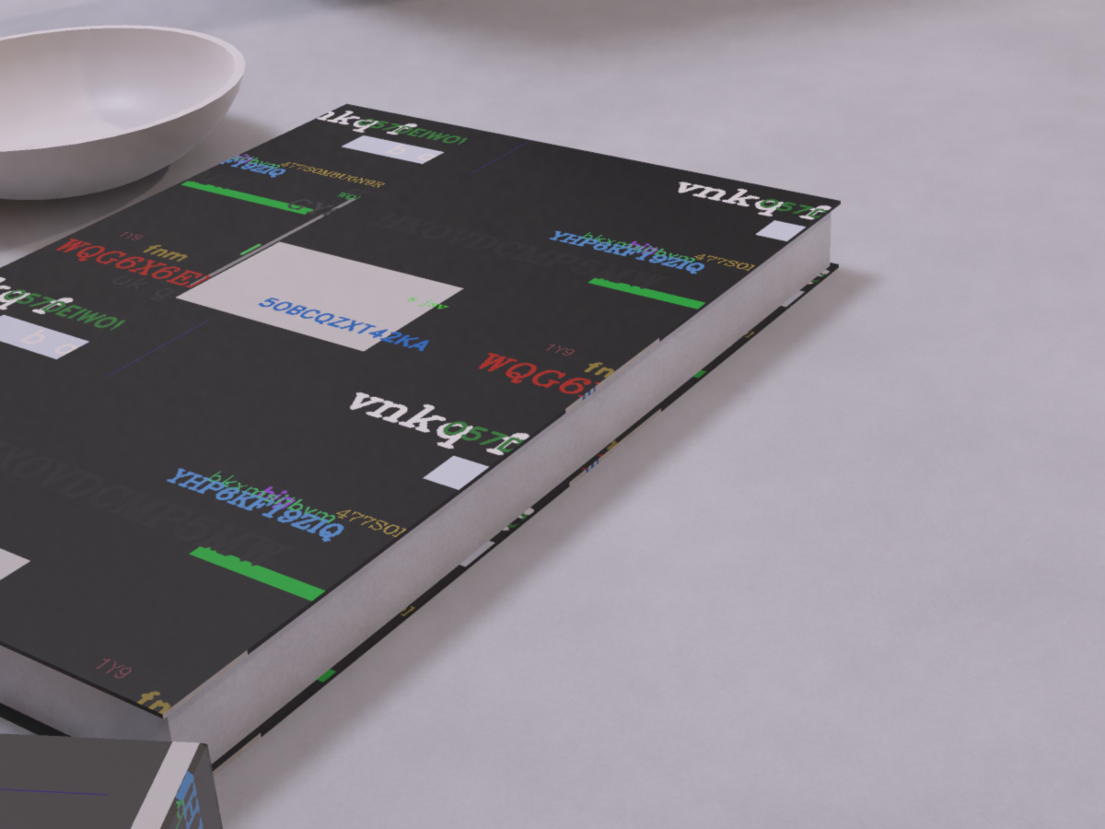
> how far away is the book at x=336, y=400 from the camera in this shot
About 375 mm.
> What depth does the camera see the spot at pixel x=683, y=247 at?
About 433 mm.
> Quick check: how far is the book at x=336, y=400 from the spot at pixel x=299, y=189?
About 119 mm.
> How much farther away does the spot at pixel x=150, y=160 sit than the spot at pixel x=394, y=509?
About 178 mm.
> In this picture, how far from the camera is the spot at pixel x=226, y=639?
About 303 mm.
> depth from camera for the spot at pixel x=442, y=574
About 346 mm.
